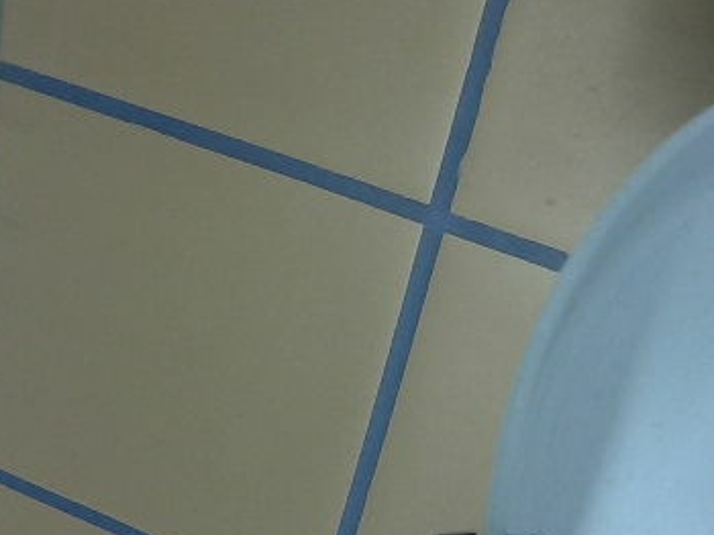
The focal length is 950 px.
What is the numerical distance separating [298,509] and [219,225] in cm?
15.6

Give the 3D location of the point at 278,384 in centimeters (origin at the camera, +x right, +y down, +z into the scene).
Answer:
(-4.0, 6.0, 48.4)

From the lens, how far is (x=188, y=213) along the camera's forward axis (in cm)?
47.4

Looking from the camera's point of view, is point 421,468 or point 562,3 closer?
point 562,3

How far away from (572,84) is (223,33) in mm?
163

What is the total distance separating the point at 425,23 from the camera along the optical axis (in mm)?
407

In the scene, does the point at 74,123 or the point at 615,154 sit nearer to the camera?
the point at 615,154

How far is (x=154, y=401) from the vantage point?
514 mm

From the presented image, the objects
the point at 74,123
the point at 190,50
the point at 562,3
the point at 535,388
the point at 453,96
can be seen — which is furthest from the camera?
the point at 74,123

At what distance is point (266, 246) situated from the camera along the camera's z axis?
0.464 m

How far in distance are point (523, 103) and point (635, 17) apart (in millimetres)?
58

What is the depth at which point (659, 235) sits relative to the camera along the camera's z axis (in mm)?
189

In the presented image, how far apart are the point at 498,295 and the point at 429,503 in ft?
0.386

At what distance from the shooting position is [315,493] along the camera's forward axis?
49.6 cm

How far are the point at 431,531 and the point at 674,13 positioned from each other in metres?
0.273

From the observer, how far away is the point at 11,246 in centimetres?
51.8

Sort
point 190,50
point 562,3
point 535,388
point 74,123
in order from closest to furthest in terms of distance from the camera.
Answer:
point 535,388 < point 562,3 < point 190,50 < point 74,123

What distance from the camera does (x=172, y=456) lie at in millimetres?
520

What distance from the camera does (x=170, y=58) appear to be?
0.454 metres

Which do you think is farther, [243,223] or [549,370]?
[243,223]

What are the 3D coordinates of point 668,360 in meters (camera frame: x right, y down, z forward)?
(0.066, 0.020, 0.196)

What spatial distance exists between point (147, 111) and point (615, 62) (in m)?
0.224

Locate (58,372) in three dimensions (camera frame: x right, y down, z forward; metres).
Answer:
(-0.163, 0.058, 0.531)
